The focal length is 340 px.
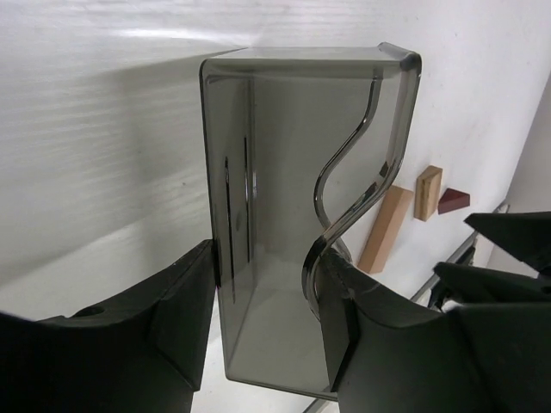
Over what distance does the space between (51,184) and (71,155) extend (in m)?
0.013

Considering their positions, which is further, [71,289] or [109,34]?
[71,289]

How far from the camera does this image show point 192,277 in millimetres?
105

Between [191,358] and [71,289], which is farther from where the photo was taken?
[71,289]

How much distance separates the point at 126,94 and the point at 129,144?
2.0cm

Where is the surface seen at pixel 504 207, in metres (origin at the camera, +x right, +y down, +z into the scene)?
(0.546, -0.009, 0.802)

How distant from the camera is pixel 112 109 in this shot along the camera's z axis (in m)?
0.128

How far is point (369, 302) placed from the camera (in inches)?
3.13

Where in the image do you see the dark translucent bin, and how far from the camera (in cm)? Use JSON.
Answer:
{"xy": [293, 172], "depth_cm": 19.4}

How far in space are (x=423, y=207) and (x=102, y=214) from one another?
34.0 cm

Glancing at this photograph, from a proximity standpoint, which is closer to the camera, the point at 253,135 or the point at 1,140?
the point at 1,140

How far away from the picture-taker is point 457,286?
0.887 ft

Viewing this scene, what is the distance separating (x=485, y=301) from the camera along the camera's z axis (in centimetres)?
25.7

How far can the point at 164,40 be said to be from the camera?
0.131 m

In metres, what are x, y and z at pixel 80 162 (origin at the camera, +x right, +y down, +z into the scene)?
(-0.075, -0.019, 0.127)

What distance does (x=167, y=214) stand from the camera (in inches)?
6.38

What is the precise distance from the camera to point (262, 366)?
0.168 metres

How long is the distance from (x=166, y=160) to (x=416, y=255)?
1.315ft
